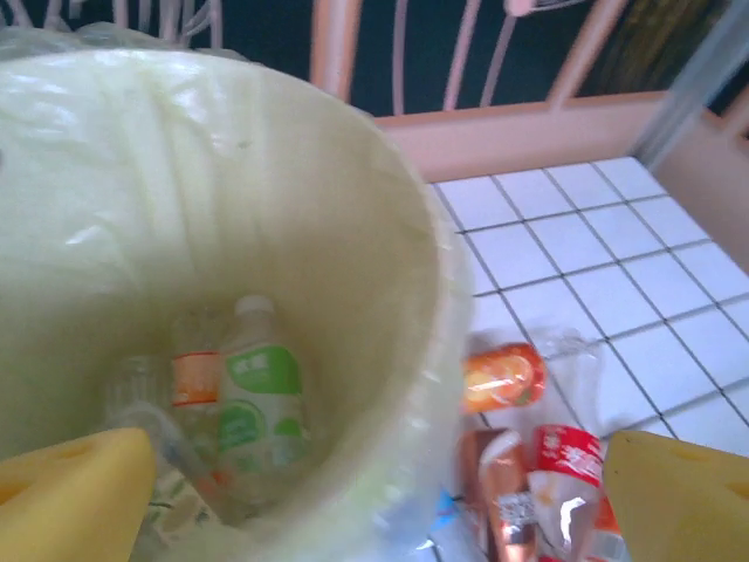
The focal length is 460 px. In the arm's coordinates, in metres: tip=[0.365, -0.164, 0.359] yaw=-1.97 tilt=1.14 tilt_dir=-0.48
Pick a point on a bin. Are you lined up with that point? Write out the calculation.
Bin: at (172, 182)
Going straight down, the gripper lands at: (348, 508)
Offset right in the picture ~ -0.118 m
Offset up in the picture ~ 0.217 m
Picture right, in the arm's axes = (cos(yaw), sin(yaw)) = (cos(-1.97), sin(-1.97)) = (-0.389, -0.921)
Picture up, in the arm's axes = (-sin(yaw), cos(yaw)) = (0.921, -0.389)
Move = offset right * picture right + offset up * picture up = -0.118 * (-0.389, -0.921) + 0.217 * (0.921, -0.389) = (0.246, 0.024) m
Goal = tip + move = (0.365, -0.164) + (0.246, 0.024) = (0.611, -0.140) m
Length of the move = sqrt(0.246**2 + 0.024**2) = 0.247 m
Lined up (within 0.02 m)? 0.247 >= 0.02, so no
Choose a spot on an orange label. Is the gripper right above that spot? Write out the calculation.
Orange label: at (196, 369)
Going straight down, the gripper lands at: (348, 508)
Offset right in the picture ~ -0.099 m
Offset up in the picture ~ 0.143 m
Picture right, in the arm's axes = (cos(yaw), sin(yaw)) = (cos(-1.97), sin(-1.97)) = (-0.389, -0.921)
Picture up, in the arm's axes = (-sin(yaw), cos(yaw)) = (0.921, -0.389)
Move = offset right * picture right + offset up * picture up = -0.099 * (-0.389, -0.921) + 0.143 * (0.921, -0.389) = (0.170, 0.036) m
Goal = tip + move = (0.365, -0.164) + (0.170, 0.036) = (0.535, -0.128) m
Length of the move = sqrt(0.170**2 + 0.036**2) = 0.174 m
Lined up (within 0.02 m)? 0.174 >= 0.02, so no
